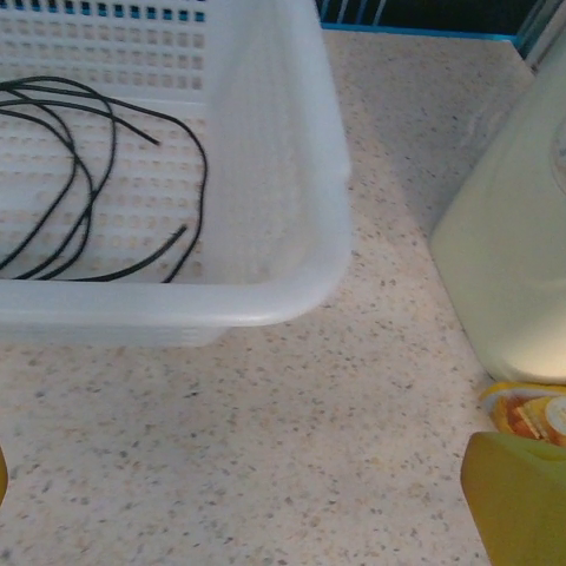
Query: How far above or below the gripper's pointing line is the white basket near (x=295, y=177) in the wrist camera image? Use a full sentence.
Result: Measured in the wrist cam image, the white basket near (x=295, y=177)'s vertical distance from the end effector's aim line is 3.0 centimetres up.
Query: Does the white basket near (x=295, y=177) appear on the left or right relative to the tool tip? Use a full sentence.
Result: In this image, the white basket near (x=295, y=177) sits on the gripper's right.
